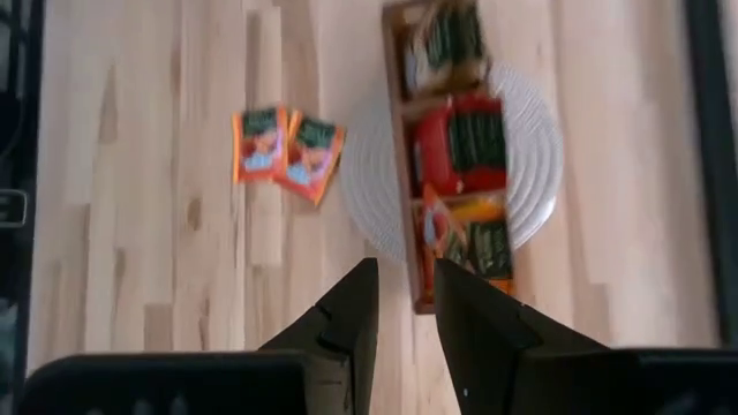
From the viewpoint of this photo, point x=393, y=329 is 343 millimetres away.
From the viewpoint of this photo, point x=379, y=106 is 358 millimetres away.
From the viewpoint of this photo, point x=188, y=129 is 425 millimetres away.
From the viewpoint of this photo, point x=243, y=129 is 401 millimetres away.
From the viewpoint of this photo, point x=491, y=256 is 260 millimetres away.
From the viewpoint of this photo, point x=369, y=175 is 355 millimetres away.
